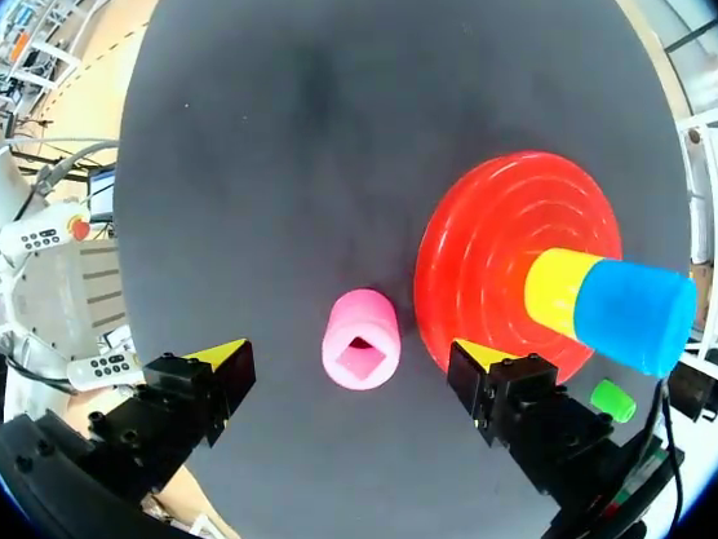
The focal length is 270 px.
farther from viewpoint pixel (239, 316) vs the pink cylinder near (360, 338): pixel (239, 316)
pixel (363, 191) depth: 6 in
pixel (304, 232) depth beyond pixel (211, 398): 3 in
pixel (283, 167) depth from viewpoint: 6 in
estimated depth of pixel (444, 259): 5 in
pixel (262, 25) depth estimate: 5 in
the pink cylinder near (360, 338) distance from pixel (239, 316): 4 in
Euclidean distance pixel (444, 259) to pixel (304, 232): 3 in
